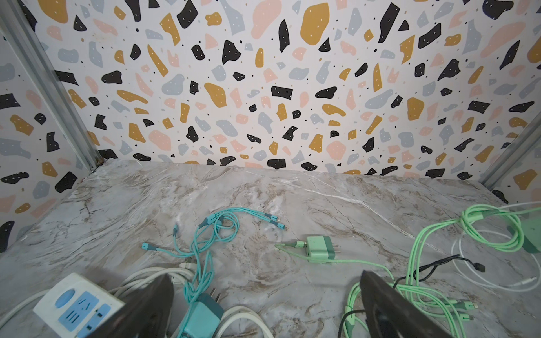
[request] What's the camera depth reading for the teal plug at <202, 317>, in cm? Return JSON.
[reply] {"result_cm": 24.4}
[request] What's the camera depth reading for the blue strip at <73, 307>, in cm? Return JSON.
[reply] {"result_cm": 23.7}
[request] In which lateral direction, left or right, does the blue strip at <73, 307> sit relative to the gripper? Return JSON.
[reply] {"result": "left"}
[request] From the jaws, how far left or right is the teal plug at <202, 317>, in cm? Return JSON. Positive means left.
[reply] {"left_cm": 8.4}
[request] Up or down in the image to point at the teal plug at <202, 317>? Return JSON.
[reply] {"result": "down"}
